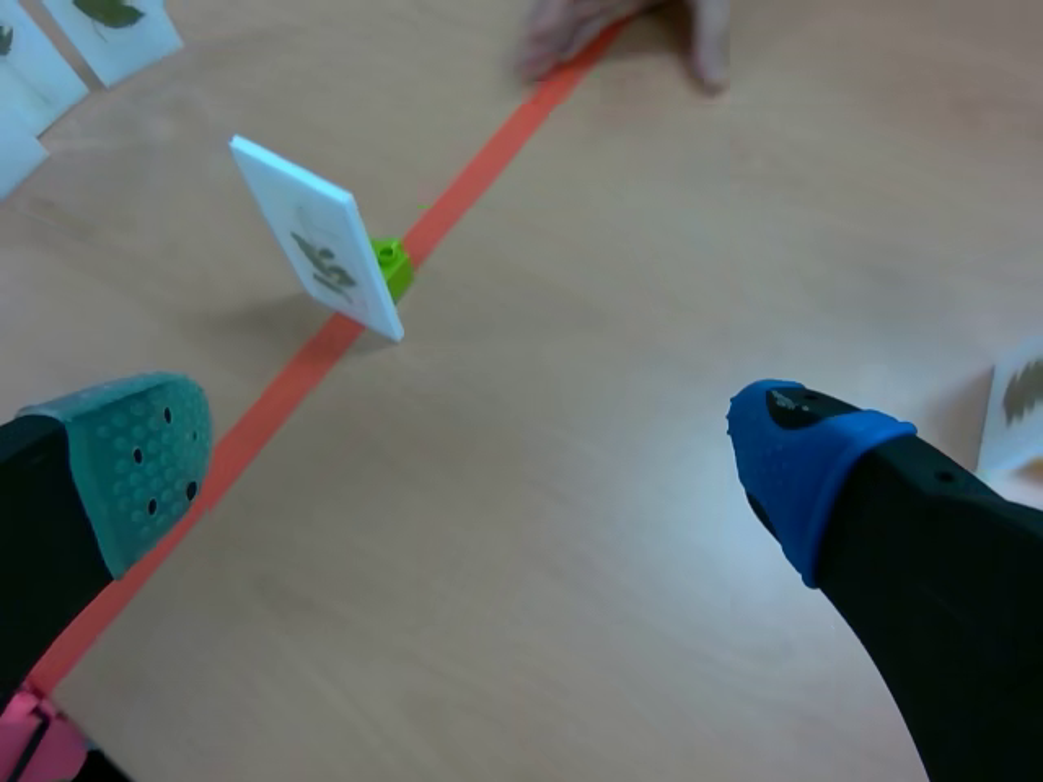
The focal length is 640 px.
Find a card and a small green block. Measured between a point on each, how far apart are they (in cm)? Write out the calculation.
Card: at (41, 85), depth ≈ 38.9 cm
Small green block: at (393, 256), depth ≈ 33.2 cm
Gap across the image ≈ 26.0 cm
Depth gap = 38.9 - 33.2 = 5.7 cm
Distance = √(gap across the image² + depth gap²) = √(26.0² + 5.7²) = 26.6 cm
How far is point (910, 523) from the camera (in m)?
0.076
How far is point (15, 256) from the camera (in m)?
0.370
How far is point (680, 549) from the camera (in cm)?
27.5
